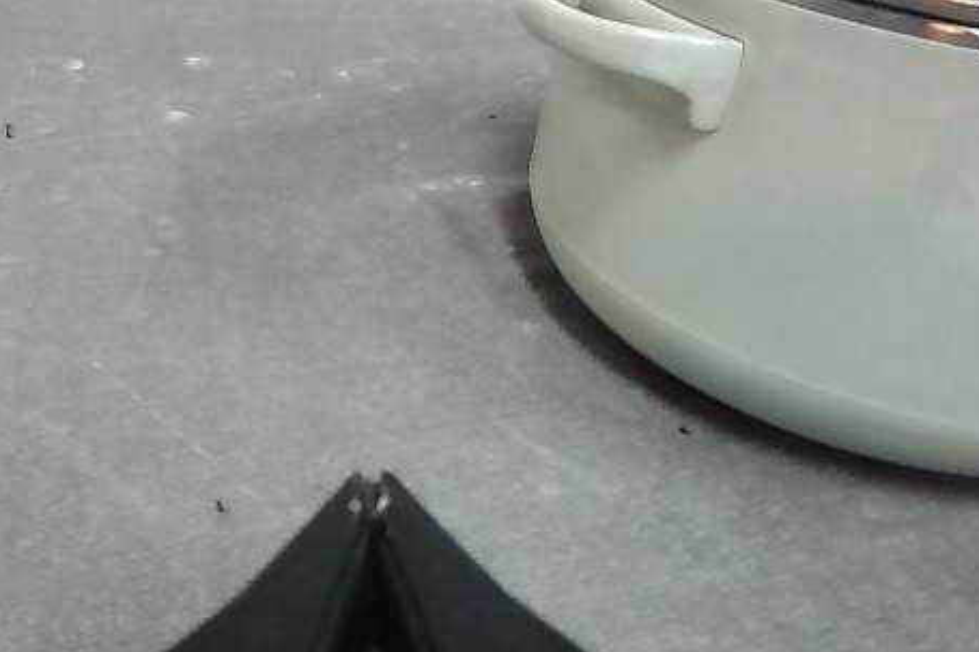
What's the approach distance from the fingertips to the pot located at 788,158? 0.130 m
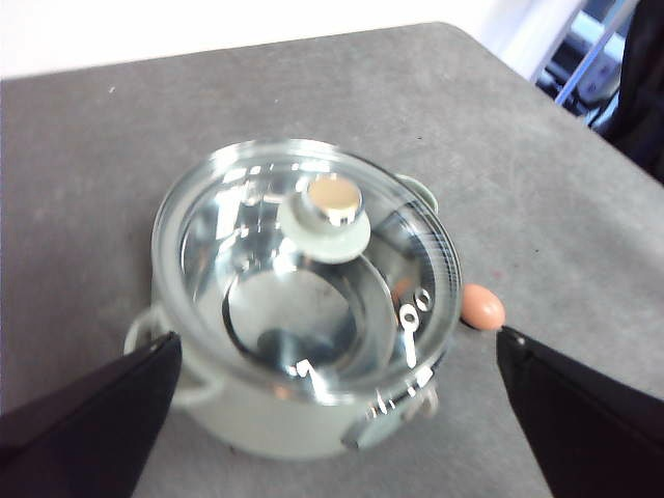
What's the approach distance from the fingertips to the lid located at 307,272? 0.339 m
